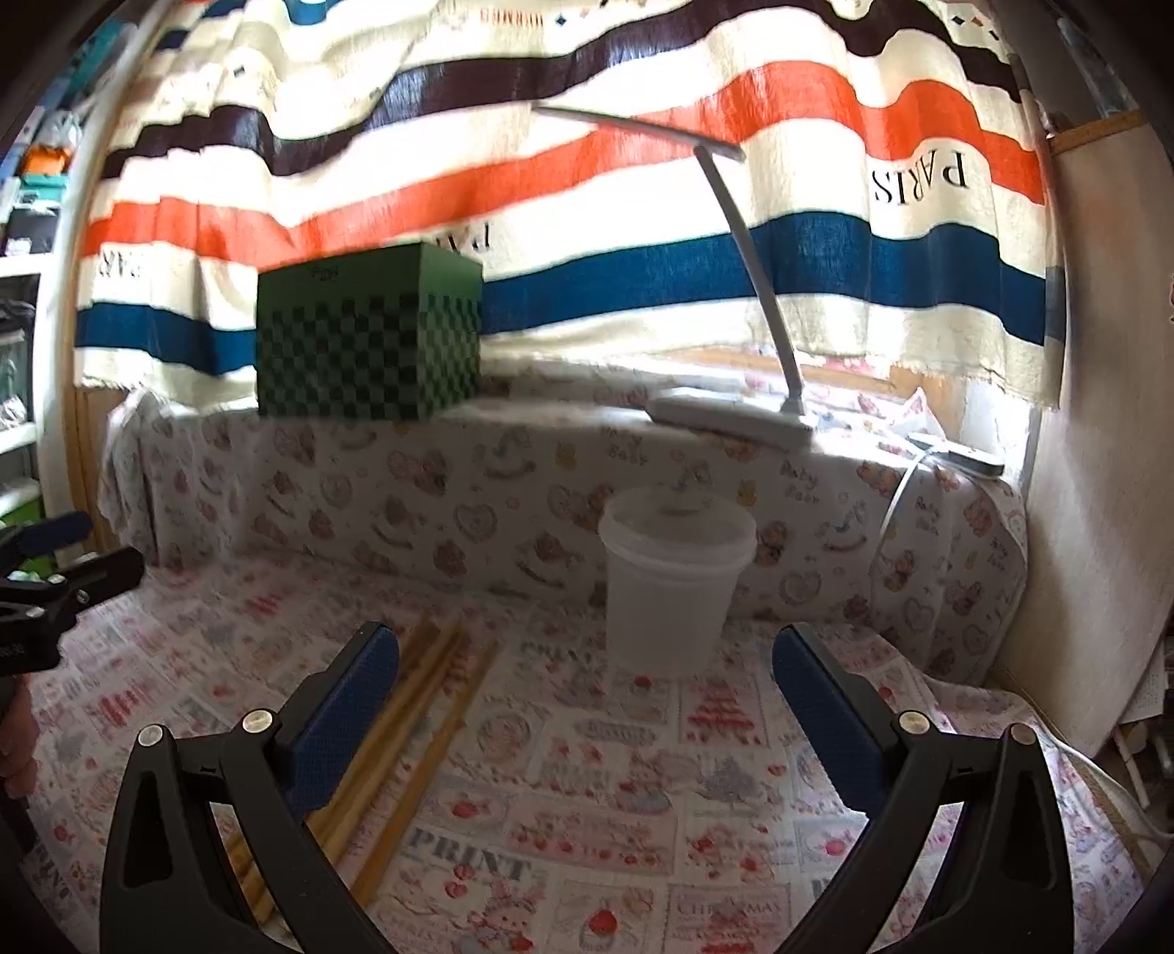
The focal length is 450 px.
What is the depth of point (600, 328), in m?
0.401
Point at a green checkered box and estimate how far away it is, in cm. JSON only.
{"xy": [360, 336], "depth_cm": 28.5}
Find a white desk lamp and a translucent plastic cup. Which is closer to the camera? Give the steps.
White desk lamp: at (760, 419), depth ≈ 29.9 cm
Translucent plastic cup: at (679, 548), depth ≈ 23.2 cm
Compare the depths: 23.2 < 29.9
Answer: translucent plastic cup
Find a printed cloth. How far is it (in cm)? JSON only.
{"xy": [601, 806], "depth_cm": 17.5}
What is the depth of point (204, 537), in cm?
39.9
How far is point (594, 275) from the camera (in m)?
0.386
